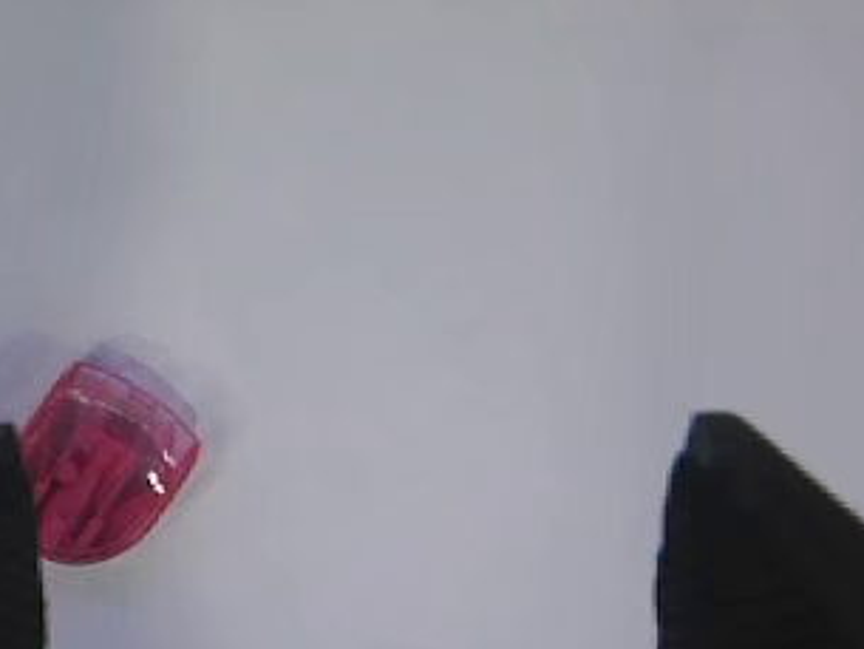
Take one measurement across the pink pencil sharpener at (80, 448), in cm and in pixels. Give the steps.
True span ≈ 3.8 cm
Endpoints: (33, 411), (166, 517)
Span in the image = √((166 - 33)² + (517 - 411)²) = 170 px
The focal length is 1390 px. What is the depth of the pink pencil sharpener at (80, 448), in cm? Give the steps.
Distance = focal length × true span / span in the image = 1390 × 3.8 / 170 = 31.1 cm
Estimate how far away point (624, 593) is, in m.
0.333
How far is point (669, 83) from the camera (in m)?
0.326
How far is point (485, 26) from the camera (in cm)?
32.3
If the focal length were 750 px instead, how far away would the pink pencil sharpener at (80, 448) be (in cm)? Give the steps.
Distance = focal length × true span / span in the image = 750 × 3.8 / 170 = 16.8 cm
